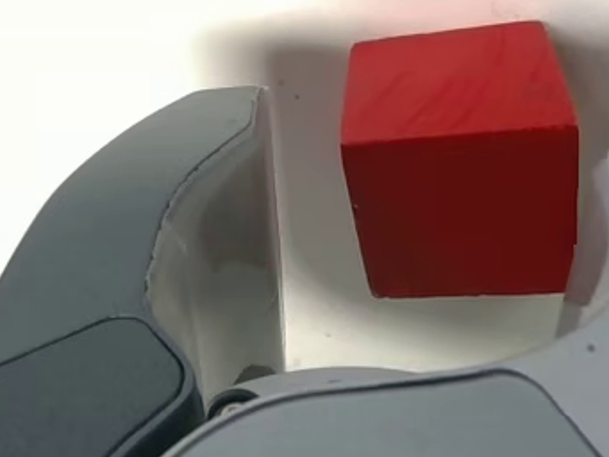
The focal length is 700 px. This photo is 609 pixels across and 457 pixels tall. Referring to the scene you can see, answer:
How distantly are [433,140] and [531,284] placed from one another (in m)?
0.033

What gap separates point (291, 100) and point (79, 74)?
54 millimetres

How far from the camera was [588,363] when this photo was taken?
0.210ft

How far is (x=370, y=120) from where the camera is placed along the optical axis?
0.123 m

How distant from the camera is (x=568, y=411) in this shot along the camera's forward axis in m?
0.060

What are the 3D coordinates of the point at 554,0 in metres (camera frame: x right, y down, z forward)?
(0.051, -0.047, 0.142)

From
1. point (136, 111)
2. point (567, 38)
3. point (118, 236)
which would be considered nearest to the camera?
point (118, 236)

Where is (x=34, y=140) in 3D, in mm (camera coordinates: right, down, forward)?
(-73, -24, 184)

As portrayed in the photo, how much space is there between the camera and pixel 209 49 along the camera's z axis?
0.159 m

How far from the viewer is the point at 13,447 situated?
65 millimetres

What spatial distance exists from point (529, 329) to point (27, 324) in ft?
0.539

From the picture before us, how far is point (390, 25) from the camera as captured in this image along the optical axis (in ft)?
0.491

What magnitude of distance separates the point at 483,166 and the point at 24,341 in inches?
3.09

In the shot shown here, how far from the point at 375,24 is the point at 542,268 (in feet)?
0.202

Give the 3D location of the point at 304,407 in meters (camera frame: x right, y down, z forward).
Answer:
(0.000, 0.015, 0.062)

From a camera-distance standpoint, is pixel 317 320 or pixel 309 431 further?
pixel 317 320

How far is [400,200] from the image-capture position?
12.4cm

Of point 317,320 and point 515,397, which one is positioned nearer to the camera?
point 515,397

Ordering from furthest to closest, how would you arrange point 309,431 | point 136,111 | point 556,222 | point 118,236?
point 136,111, point 556,222, point 118,236, point 309,431

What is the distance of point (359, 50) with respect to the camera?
0.481 ft

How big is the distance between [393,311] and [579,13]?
4.00 inches

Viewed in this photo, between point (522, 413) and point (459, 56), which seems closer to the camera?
point (522, 413)

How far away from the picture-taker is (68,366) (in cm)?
7.1
